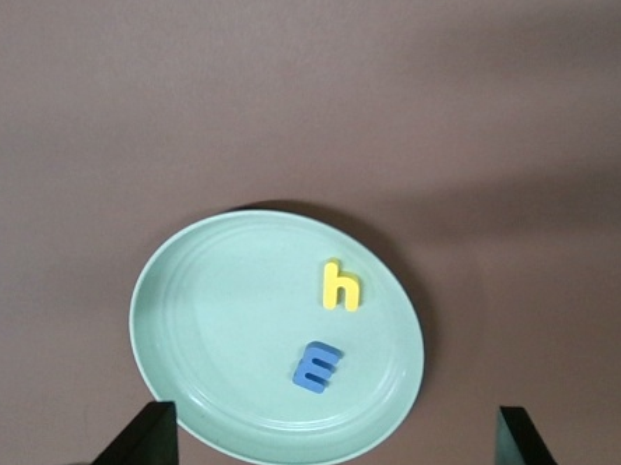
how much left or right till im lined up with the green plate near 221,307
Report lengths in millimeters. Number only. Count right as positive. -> -95
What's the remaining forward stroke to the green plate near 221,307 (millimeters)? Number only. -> 214
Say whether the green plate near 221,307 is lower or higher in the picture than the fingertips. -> higher
